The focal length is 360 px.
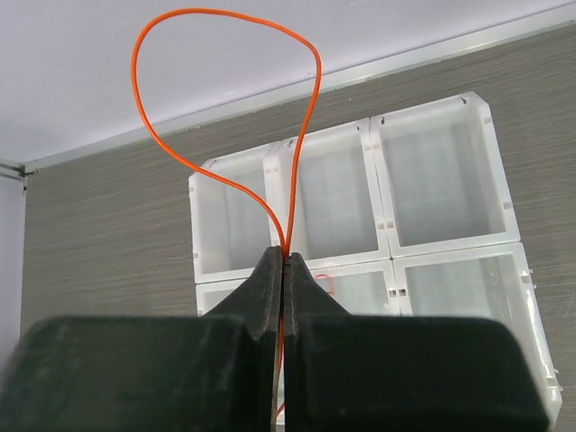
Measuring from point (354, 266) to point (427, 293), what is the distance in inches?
4.34

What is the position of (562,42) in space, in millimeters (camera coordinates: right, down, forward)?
(324, -204, 411)

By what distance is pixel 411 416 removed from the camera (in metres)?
0.03

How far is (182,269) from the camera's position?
547 millimetres

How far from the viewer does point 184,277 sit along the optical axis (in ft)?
1.79

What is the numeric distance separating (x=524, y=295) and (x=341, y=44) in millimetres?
361

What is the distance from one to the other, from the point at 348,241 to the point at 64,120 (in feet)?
1.66

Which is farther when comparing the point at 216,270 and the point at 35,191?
the point at 35,191

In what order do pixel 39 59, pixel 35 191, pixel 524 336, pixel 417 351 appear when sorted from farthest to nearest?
pixel 35 191 → pixel 39 59 → pixel 524 336 → pixel 417 351

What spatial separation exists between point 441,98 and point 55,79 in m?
0.51

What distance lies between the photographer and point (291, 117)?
0.52m

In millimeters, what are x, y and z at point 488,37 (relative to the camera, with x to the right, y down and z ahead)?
(254, -226, 441)

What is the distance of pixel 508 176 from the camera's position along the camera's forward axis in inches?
16.11

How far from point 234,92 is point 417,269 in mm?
371

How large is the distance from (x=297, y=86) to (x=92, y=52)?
272mm

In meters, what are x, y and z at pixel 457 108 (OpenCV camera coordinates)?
(0.192, -0.121, 0.397)

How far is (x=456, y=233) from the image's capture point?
1.371 feet

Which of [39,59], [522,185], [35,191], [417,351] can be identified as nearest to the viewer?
[417,351]

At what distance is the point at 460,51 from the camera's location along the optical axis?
0.45 metres

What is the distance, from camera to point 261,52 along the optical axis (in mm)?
461

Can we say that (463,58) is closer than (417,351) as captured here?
No

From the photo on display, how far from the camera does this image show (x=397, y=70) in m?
0.48
